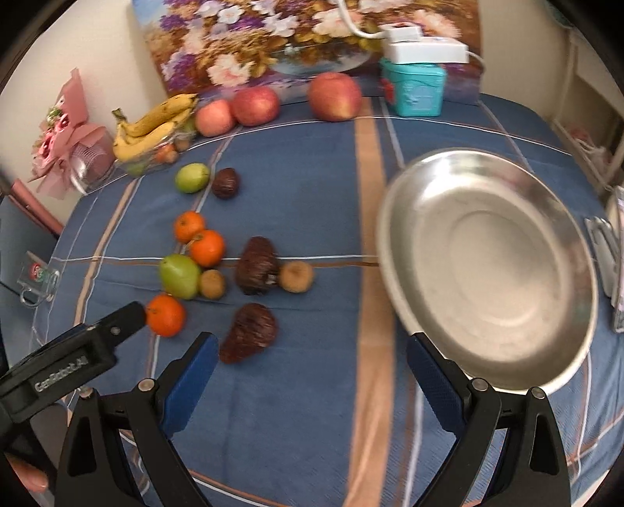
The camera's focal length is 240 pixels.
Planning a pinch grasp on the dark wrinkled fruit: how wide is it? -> Roughly 3.1 cm.
